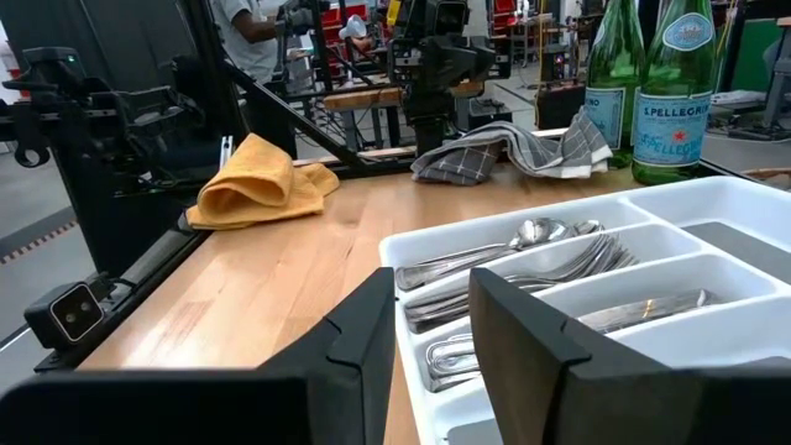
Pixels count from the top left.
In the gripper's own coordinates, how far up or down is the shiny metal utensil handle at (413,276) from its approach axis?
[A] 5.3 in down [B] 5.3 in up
[A]
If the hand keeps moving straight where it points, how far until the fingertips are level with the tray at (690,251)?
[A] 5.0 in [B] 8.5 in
[B]
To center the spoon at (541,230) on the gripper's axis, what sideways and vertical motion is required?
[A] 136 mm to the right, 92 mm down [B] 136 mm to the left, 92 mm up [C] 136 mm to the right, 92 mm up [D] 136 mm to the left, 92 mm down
[A]
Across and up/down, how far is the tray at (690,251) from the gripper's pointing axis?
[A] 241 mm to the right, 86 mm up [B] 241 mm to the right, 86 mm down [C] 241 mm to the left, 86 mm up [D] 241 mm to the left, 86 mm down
[B]
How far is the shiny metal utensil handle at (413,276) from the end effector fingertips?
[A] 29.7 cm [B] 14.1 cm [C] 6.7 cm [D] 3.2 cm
[A]
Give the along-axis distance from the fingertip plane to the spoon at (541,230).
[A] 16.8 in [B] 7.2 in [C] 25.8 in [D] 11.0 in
[D]
